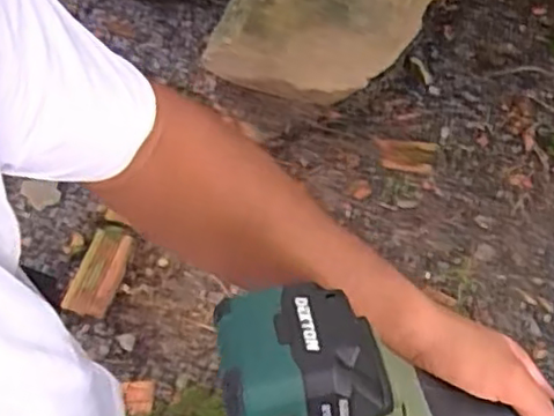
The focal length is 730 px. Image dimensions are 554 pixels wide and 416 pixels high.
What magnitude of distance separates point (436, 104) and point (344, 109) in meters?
0.23

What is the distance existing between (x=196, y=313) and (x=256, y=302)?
1.17 metres

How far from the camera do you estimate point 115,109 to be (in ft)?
1.39

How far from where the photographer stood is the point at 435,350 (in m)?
0.47

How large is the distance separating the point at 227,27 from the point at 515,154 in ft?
2.39

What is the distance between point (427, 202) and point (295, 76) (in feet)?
1.36

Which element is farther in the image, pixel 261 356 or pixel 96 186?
pixel 96 186

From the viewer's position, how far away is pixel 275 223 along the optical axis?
0.48m

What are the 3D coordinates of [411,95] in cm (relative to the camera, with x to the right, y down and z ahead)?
(33.3, -28.0, 178.2)

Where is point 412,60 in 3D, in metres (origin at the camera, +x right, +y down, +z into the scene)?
(0.345, -0.377, 1.827)

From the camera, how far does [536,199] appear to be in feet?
5.34

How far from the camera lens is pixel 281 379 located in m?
0.38

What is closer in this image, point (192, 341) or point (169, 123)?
point (169, 123)

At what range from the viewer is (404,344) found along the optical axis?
0.47 metres

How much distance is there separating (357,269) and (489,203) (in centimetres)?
123.1

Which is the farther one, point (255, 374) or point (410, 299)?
point (410, 299)

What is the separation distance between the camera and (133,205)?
0.49m

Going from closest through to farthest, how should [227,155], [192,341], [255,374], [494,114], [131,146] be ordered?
[255,374] < [131,146] < [227,155] < [192,341] < [494,114]

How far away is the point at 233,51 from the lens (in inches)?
60.81

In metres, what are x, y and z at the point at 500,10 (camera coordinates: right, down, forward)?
(0.613, -0.543, 1.933)

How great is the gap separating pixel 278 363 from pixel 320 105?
4.615 ft

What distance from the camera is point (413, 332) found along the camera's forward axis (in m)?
0.47

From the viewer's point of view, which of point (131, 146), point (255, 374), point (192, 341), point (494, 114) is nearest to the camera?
point (255, 374)
